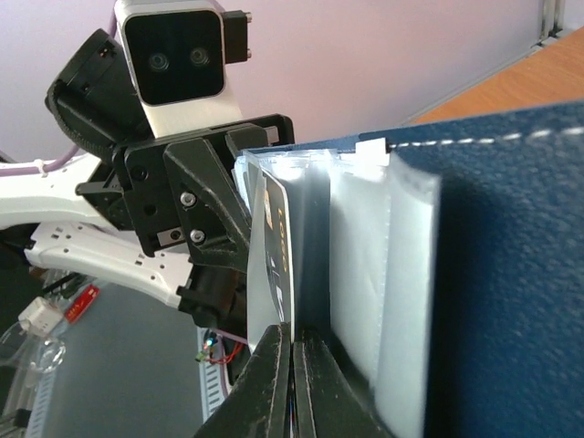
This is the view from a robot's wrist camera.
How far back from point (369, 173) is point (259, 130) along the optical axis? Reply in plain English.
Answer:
Relative to the camera, point (259, 130) is deeper than point (369, 173) by 10.8 cm.
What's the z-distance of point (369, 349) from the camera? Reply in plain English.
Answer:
From the lens, point (369, 349) is about 8.1 cm away.
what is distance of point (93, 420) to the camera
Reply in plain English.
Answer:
The estimated depth of point (93, 420) from the camera is 59.7 cm.
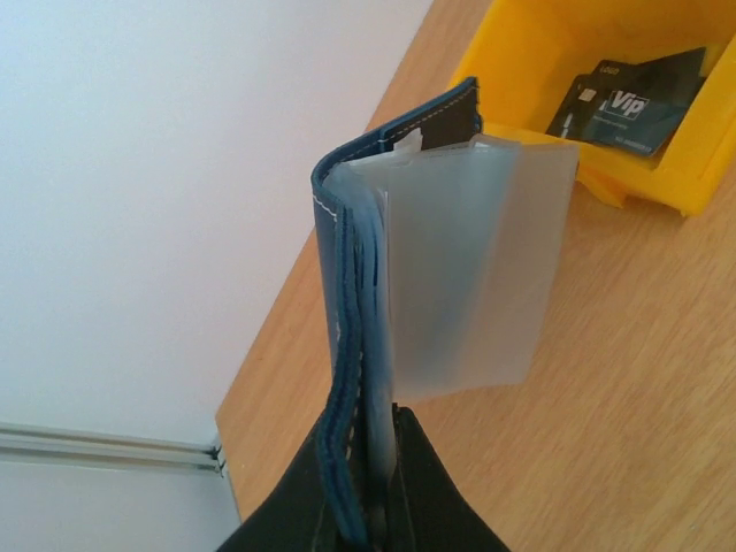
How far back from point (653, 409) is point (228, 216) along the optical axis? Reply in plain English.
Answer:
Relative to the camera, point (228, 216) is deeper than point (653, 409) by 31.7 cm.
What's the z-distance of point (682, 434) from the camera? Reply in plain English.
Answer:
From the lens, point (682, 434) is about 22.1 cm away.
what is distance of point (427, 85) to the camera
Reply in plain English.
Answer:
The estimated depth of point (427, 85) from the camera is 50.0 cm.
